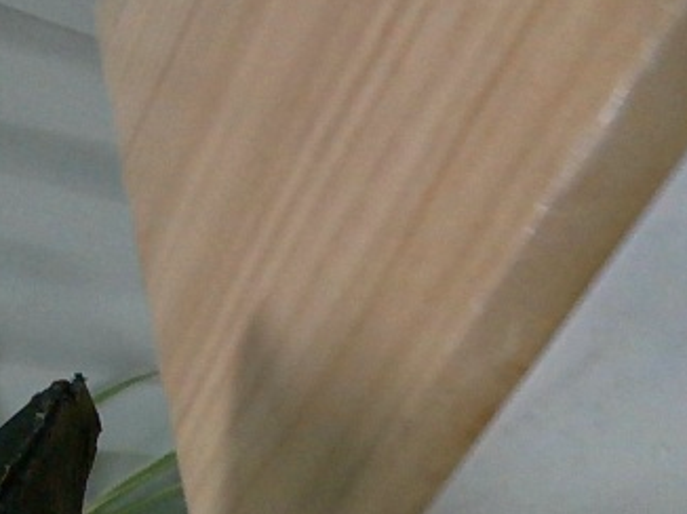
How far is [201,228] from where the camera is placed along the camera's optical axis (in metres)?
0.155

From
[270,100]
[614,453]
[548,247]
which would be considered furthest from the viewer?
[270,100]

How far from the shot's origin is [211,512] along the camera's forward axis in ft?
0.414

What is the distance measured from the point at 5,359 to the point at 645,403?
41.1 cm

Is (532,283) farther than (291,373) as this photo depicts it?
No

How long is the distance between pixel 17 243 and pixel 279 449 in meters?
0.337

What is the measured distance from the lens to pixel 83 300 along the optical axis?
0.450m

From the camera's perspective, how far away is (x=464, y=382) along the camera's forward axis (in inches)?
3.52

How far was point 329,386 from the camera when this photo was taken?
10.6cm

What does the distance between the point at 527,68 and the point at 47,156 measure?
0.343 metres

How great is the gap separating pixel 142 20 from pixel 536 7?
16.6 centimetres

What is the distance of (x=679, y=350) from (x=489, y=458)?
0.025 meters

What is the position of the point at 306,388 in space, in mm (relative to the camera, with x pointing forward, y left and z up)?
(111, 5, -17)

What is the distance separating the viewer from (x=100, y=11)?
11.15 inches

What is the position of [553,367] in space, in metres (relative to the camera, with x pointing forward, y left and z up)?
(0.092, -0.023, -0.012)

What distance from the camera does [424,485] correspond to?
9.6 centimetres

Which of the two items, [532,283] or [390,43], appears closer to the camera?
[532,283]

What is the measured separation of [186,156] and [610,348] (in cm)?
10.3

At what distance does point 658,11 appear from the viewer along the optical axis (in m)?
0.074

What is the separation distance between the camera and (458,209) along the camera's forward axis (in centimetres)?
9.2

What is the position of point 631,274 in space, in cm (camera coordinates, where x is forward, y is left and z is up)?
(8.8, -3.0, -0.2)

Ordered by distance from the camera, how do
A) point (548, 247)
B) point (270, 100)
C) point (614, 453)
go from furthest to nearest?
point (270, 100) > point (614, 453) > point (548, 247)

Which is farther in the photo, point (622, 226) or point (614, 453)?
point (614, 453)
